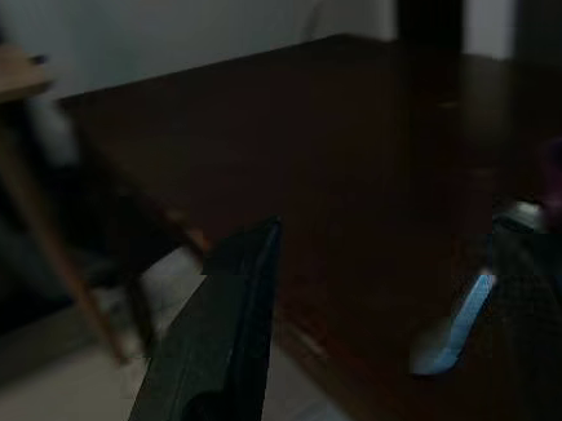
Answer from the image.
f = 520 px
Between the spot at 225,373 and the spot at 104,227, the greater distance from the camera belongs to the spot at 104,227.
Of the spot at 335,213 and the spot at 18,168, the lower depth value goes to the spot at 335,213.
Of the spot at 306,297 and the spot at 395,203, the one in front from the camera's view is the spot at 306,297.
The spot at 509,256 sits 9.6 centimeters from the camera.
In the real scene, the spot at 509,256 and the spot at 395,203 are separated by 34.9 centimeters, point to point.
